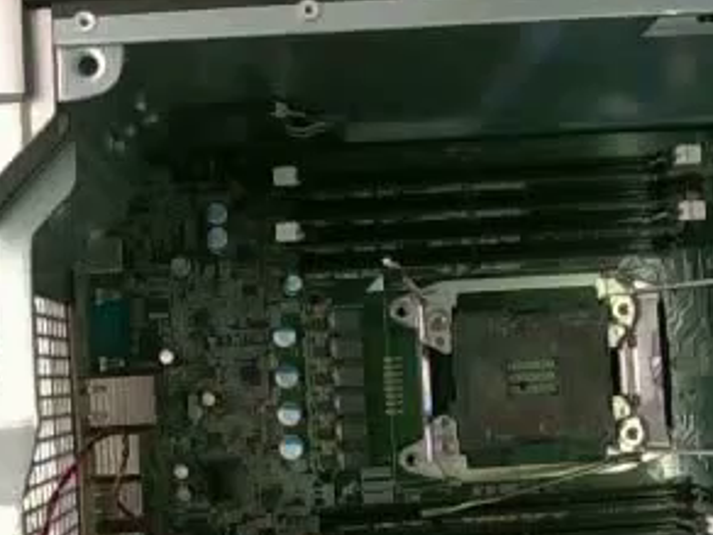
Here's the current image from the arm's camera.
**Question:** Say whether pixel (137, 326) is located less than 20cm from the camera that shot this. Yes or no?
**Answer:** No

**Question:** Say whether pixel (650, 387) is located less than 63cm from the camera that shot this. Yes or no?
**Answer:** Yes

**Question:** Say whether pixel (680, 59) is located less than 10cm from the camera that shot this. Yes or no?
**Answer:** No

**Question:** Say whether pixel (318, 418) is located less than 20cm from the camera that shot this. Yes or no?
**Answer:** No

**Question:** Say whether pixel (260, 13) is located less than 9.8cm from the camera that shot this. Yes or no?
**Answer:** No

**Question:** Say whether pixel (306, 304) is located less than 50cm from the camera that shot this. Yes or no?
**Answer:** Yes

